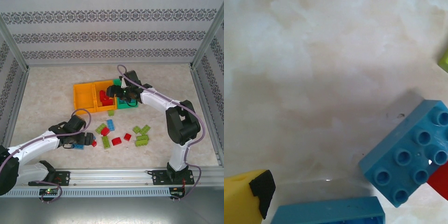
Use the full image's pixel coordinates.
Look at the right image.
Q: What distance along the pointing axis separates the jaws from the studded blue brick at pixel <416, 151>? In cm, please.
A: 1.8 cm
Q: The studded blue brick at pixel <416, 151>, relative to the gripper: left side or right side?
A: right
